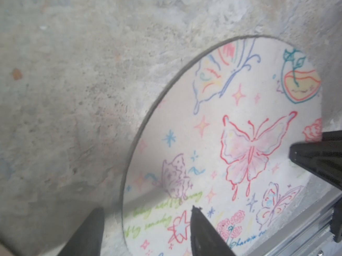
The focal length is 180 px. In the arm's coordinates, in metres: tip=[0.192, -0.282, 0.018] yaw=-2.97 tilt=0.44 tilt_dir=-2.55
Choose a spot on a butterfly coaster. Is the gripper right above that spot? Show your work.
Butterfly coaster: pixel (243, 140)
Where the gripper would land: (144, 198)
Error right in the picture ≈ 0.073 m
Error up in the picture ≈ 0.022 m
Picture right, in the arm's axes = (cos(yaw), sin(yaw)) = (cos(-2.97), sin(-2.97)) = (-0.985, -0.171)
Picture up, in the arm's axes = (-sin(yaw), cos(yaw)) = (0.171, -0.985)
Move = error right × picture right + error up × picture up = 0.073 × (-0.985, -0.171) + 0.022 × (0.171, -0.985) = (-0.068, -0.034) m
Target = tip + move = (0.192, -0.282) + (-0.068, -0.034) = (0.124, -0.316) m
Length of the move = √((-0.068)² + (-0.034)²) = 0.076 m
Lined up (within 0.02 m)? 0.076 ≥ 0.02, so no
